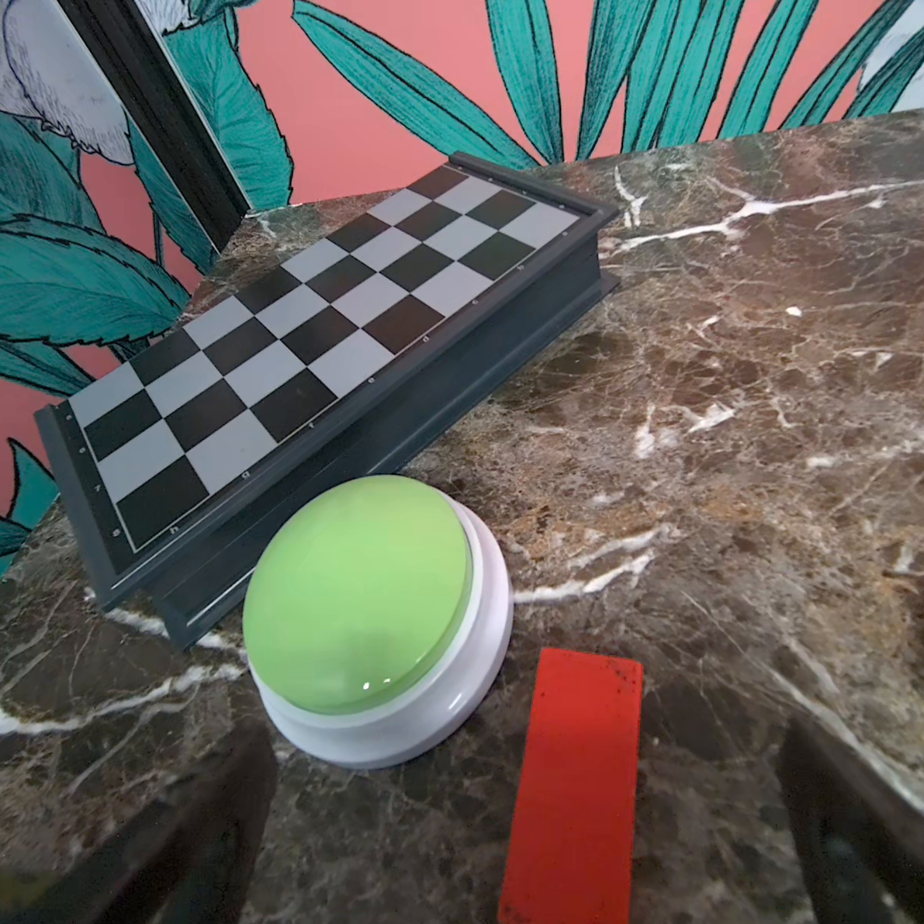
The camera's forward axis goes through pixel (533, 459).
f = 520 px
State the position of the round green-topped white button relative to the fingertips of the gripper as x, y, z values in millimetres, with the camera axes being x right, y down, z forward. (-49, -11, 61)
